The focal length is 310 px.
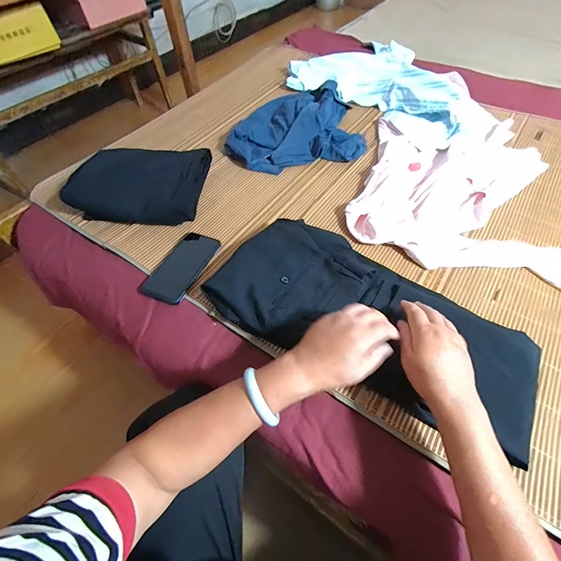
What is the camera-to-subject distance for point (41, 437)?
885 mm

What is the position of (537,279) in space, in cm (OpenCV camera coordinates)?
(46.4, -0.1, 56.6)

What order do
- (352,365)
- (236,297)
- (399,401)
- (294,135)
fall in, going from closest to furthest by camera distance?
(352,365), (399,401), (236,297), (294,135)

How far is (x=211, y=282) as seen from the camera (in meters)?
0.509

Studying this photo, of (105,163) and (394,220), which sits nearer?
(394,220)

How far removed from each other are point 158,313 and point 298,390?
0.295m

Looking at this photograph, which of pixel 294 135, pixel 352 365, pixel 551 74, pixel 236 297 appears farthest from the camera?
pixel 551 74

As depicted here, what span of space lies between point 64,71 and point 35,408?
1382mm

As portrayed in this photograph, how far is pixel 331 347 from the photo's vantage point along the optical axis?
1.245 feet

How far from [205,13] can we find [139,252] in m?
1.957

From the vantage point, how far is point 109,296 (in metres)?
0.568

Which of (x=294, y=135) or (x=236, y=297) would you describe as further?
(x=294, y=135)

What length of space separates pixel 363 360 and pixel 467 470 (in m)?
0.144

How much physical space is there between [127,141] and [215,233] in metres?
0.452

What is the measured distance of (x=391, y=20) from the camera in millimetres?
1324

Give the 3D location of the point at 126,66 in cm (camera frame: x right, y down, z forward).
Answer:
(-70.9, -98.4, 144.3)

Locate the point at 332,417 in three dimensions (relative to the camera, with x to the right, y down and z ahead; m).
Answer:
(0.073, 0.191, 0.437)

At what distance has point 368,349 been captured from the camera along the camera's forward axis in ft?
1.278

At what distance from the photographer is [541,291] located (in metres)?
0.553

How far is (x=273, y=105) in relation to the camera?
88.0 centimetres

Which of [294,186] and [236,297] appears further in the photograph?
[294,186]

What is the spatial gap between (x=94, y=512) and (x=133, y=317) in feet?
1.040

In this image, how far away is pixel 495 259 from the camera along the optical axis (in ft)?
1.939
